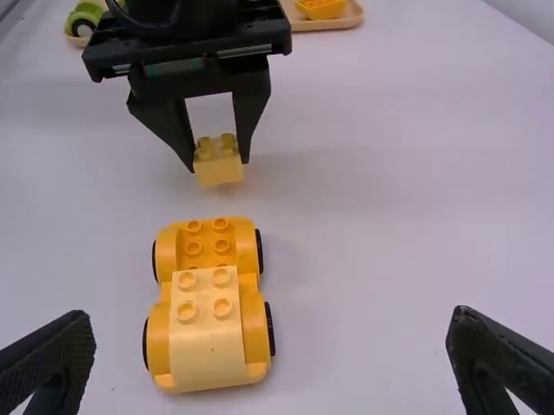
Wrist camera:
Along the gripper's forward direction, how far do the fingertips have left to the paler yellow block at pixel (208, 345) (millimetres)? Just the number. 45
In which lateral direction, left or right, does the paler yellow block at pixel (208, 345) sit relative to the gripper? left
